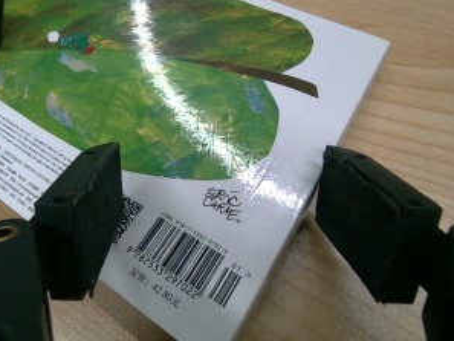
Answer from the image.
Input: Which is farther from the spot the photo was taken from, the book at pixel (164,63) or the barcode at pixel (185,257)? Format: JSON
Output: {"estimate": "book"}
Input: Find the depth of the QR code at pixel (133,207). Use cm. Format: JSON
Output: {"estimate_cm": 9.6}
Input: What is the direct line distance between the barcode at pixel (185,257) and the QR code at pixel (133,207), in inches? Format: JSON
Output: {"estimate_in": 0.8}
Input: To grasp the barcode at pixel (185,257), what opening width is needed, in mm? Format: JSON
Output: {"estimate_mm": 11}
